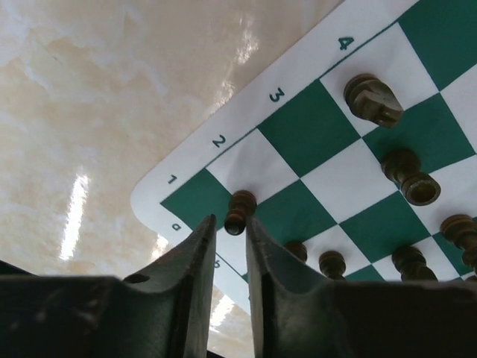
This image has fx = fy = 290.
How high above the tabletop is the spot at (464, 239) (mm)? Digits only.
16
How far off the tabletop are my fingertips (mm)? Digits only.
24
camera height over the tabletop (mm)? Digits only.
146
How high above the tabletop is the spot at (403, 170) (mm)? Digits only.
18
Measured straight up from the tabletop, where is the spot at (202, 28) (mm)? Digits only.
0
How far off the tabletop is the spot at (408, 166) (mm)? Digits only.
17
